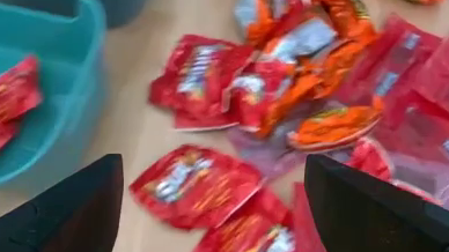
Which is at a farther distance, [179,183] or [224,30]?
[224,30]

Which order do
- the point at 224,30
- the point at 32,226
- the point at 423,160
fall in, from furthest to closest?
the point at 224,30, the point at 423,160, the point at 32,226

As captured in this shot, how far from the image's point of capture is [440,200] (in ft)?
0.905

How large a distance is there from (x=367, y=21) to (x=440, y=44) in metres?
0.068

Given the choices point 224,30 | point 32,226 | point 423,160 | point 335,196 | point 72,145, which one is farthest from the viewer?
point 224,30

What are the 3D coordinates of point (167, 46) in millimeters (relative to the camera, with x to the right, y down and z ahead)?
(-52, -72, 334)

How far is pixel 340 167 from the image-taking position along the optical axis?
0.325 feet

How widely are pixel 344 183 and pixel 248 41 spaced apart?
0.839 feet

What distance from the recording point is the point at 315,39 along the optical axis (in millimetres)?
321

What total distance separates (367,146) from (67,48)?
0.245 m

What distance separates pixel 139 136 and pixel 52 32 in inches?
4.31

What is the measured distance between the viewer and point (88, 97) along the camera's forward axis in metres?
0.247

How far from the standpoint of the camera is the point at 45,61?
1.017 feet

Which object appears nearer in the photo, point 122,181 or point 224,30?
point 122,181

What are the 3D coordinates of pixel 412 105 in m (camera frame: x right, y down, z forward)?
(0.148, -0.017, 0.312)

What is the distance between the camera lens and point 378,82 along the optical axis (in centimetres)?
32.0

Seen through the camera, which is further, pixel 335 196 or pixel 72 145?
pixel 72 145

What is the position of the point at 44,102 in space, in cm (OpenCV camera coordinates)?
(-14.9, -1.9, 29.6)

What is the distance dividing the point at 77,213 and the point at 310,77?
24.8 cm

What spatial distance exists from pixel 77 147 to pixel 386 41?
0.902 feet

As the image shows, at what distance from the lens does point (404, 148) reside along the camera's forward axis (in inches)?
11.61

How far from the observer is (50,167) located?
8.75 inches

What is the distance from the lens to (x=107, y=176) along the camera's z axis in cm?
8.8
